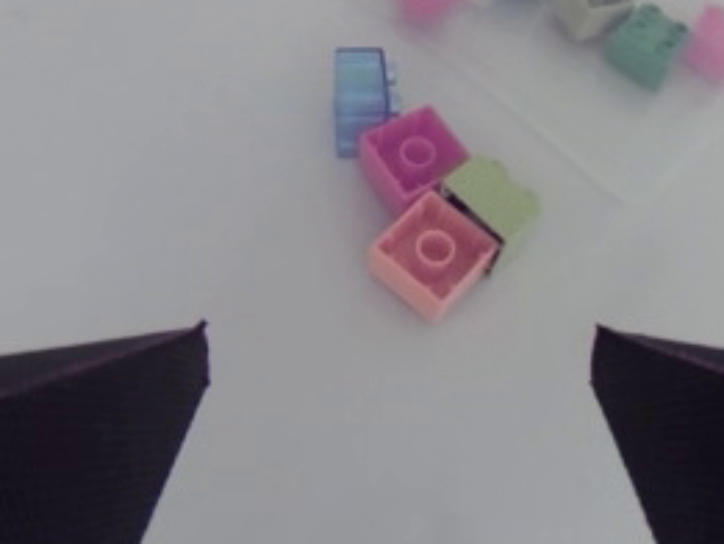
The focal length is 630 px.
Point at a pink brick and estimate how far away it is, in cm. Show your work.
Pixel: (436, 251)
Edges: (397, 292), (465, 219)
Span in pixels = √((465 - 397)² + (292 - 219)²) = 100 px
Physical span ≈ 3.4 cm
Distance = focal length · physical span / span in pixels = 630 · 3.4 / 100 = 21.4 cm
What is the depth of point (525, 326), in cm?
22.2
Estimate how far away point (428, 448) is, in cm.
19.6
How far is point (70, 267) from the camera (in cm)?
21.6
